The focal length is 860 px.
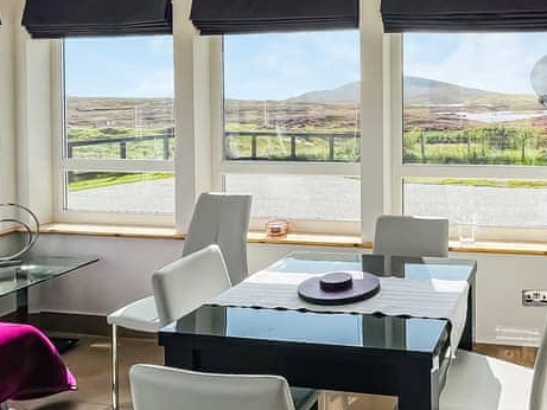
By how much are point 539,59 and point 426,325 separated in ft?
8.94

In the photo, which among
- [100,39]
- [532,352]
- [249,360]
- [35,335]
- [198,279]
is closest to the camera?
[249,360]

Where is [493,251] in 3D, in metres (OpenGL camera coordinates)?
(1.19, -0.25, -4.68)

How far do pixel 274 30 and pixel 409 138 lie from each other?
3.24 feet

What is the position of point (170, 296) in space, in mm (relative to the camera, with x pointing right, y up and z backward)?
(-366, -326, -3050)

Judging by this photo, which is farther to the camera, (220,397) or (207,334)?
(207,334)

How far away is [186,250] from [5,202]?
1510 millimetres

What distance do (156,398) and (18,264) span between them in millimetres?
3319

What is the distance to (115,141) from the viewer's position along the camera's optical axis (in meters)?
5.58

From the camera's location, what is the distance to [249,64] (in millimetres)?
5288

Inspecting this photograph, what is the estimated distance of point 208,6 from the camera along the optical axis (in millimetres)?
5027

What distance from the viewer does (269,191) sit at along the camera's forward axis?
209 inches

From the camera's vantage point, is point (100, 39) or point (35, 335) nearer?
point (35, 335)

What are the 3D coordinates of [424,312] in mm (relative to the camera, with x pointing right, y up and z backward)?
(475, -338, -2710)

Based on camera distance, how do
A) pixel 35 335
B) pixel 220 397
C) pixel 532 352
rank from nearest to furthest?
pixel 220 397
pixel 35 335
pixel 532 352

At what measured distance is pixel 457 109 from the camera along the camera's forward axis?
493 centimetres

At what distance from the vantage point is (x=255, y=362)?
2406 mm

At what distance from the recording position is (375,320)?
2.61 m

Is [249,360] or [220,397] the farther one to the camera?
[249,360]

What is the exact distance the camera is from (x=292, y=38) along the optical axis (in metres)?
5.18

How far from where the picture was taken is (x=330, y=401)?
160 inches

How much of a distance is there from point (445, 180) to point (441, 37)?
81 centimetres

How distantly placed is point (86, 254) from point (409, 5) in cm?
247
